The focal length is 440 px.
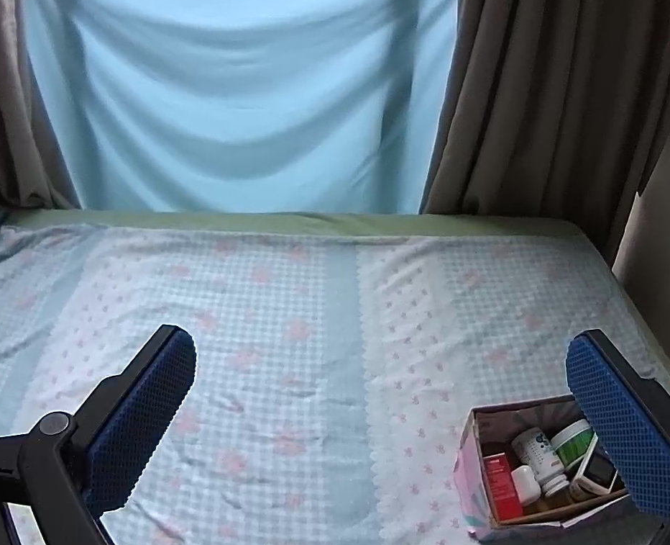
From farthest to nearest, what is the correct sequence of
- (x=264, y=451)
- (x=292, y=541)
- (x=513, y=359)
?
(x=513, y=359) > (x=264, y=451) > (x=292, y=541)

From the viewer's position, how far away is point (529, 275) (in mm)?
950

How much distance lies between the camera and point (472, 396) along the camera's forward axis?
2.478 ft

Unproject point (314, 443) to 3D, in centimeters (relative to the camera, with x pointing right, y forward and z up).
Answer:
(-3.7, 68.2, -27.9)

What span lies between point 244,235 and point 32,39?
0.878 meters

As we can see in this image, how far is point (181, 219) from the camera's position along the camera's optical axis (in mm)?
1130

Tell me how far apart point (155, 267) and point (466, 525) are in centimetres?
83.4

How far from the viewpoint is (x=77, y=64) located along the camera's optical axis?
99.6 cm

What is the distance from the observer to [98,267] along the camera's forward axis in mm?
967

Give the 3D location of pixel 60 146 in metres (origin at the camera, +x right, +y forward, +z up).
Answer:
(-0.861, 1.138, 0.354)

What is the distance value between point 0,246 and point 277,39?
3.114ft

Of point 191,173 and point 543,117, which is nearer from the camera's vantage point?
point 543,117

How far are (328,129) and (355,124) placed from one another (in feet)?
0.236

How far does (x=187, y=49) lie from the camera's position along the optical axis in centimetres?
98.9

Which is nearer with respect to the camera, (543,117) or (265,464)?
(265,464)

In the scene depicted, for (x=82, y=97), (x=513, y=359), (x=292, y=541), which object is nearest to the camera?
(x=292, y=541)

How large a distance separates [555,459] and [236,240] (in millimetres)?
849

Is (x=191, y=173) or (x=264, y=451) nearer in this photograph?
(x=264, y=451)

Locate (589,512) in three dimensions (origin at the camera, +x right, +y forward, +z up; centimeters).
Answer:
(31.2, 43.9, -32.4)

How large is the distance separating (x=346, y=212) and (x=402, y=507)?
88.0 cm

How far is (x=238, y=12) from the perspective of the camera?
36.83 inches

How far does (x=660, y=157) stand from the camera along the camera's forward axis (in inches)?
32.16

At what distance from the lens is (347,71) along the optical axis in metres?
1.025
